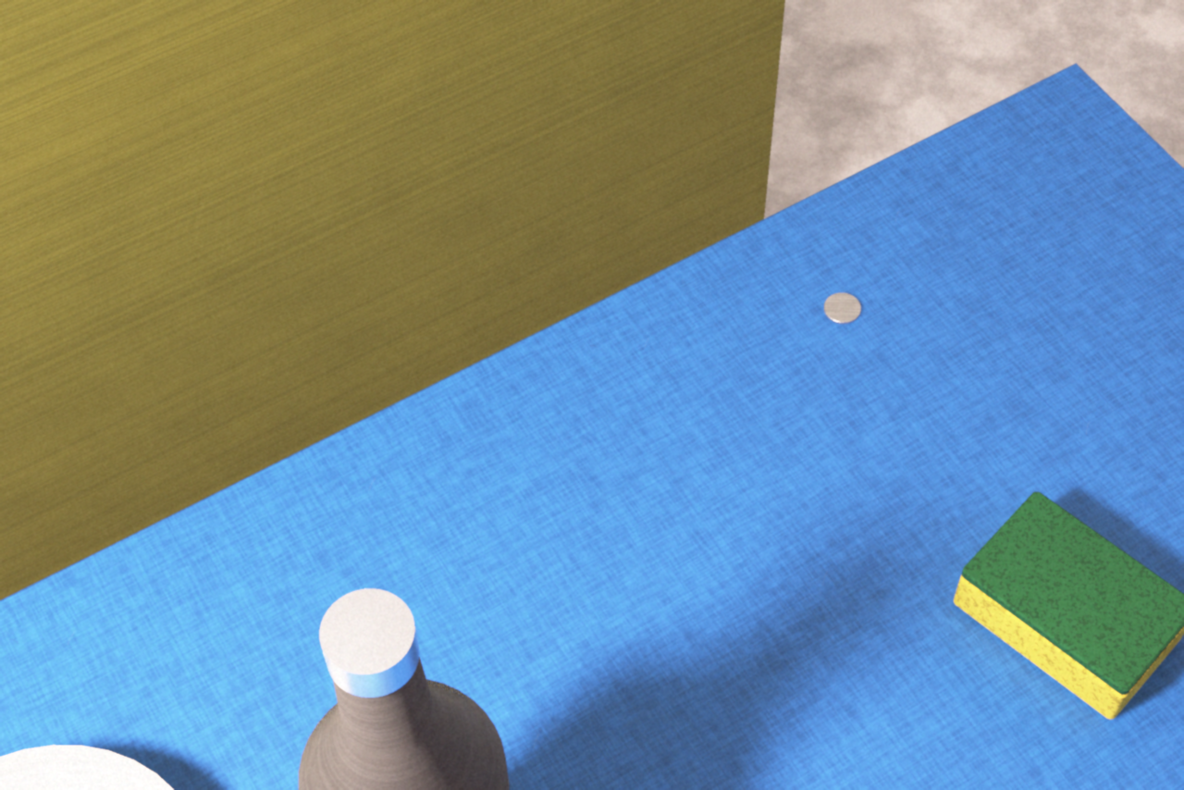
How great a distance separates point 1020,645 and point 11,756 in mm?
468

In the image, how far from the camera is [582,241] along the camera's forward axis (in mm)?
1545

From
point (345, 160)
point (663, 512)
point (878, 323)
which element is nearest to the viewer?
point (663, 512)

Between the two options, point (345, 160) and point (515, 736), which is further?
point (345, 160)

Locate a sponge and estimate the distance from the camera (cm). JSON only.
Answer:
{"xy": [1073, 604], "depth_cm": 90.3}

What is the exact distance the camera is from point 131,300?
130.1 cm

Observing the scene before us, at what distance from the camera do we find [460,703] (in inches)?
27.10

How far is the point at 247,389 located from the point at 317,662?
1.806 ft

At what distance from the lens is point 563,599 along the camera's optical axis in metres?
0.946

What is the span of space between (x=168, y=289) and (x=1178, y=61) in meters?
1.220

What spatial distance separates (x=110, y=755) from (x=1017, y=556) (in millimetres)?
429

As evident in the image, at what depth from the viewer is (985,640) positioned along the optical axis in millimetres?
931

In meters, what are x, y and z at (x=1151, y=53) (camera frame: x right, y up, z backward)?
(0.603, 0.368, -2.069)

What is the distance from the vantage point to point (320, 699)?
91.8 centimetres

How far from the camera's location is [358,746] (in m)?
0.646

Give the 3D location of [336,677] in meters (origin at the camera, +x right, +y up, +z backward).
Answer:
(-0.081, -0.089, -0.607)

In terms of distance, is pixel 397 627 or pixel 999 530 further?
pixel 999 530

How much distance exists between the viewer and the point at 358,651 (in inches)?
23.61
